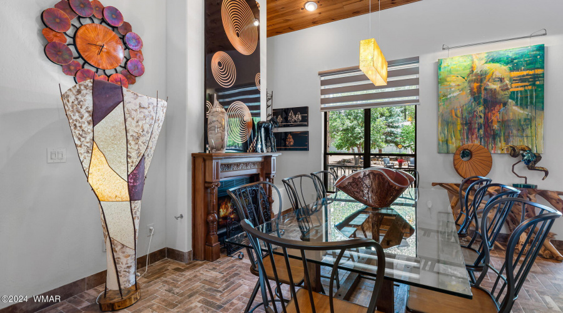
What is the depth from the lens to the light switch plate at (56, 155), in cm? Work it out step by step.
Edge pixels: (47, 155), (66, 155)
Real size across the line of sight ≈ 14.4 cm
Apparent size = 66 − 47 = 19 px
Focal length ≈ 270 px
Depth = focal length × real size / apparent size = 270 × 14.4 / 19 = 204.6 cm
